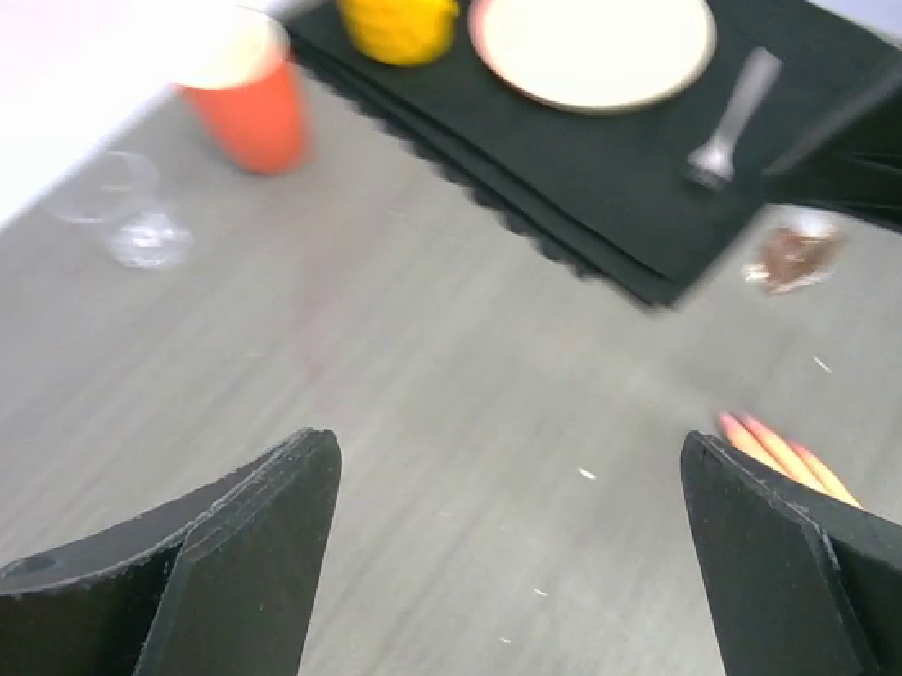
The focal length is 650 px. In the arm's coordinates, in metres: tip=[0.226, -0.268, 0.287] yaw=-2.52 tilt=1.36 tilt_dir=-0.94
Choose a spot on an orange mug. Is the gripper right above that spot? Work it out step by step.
Orange mug: at (241, 85)
Going straight down, the gripper lands at: (535, 603)
Gap right in the image ≈ -0.200 m
Gap up in the image ≈ 0.329 m
Image right, in the arm's axes = (cos(yaw), sin(yaw)) = (cos(-2.52), sin(-2.52)) = (-0.813, -0.582)
Image up, in the arm's axes = (-sin(yaw), cos(yaw)) = (0.582, -0.813)
Move = gap right × image right + gap up × image up = -0.200 × (-0.813, -0.582) + 0.329 × (0.582, -0.813) = (0.354, -0.151) m
New position = tip + move = (0.226, -0.268) + (0.354, -0.151) = (0.580, -0.419) m
Length of the move = √(0.354² + (-0.151)²) = 0.385 m
Lined up (within 0.02 m)? 0.385 ≥ 0.02, so no
